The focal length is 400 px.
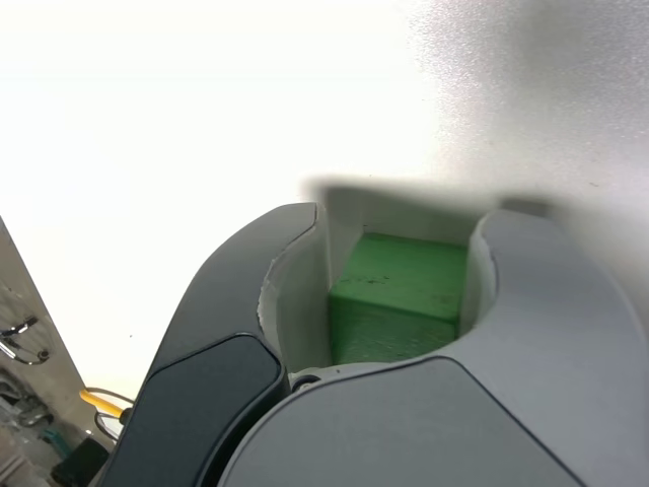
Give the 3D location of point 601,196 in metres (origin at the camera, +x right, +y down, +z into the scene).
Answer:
(0.084, -0.014, 0.118)

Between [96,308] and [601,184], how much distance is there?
0.29 m

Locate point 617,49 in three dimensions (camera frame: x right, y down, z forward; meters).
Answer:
(0.074, -0.049, 0.098)

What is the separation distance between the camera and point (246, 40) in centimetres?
13.3

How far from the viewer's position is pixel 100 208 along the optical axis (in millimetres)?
212

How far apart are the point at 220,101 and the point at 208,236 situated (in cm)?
6.8

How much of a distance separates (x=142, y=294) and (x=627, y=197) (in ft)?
0.79

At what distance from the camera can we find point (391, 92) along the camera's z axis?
4.89 inches

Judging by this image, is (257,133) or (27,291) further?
(27,291)

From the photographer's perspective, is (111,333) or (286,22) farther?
(111,333)

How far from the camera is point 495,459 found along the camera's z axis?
48 mm

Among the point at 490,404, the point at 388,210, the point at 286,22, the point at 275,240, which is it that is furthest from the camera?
the point at 388,210

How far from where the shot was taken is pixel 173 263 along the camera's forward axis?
0.21 metres

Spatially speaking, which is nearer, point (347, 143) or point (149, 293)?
point (347, 143)

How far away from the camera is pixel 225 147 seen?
0.16m

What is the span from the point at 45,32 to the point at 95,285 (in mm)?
153

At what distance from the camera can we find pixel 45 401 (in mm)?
2781

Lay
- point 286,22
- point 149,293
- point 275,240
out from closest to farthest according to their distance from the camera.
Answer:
point 275,240
point 286,22
point 149,293

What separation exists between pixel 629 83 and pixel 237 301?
112 mm

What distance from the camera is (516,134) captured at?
117mm

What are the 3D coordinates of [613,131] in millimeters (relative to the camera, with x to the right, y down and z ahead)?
(80, -31, 108)

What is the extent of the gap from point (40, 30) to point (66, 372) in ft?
9.00

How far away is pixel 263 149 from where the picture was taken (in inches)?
6.06
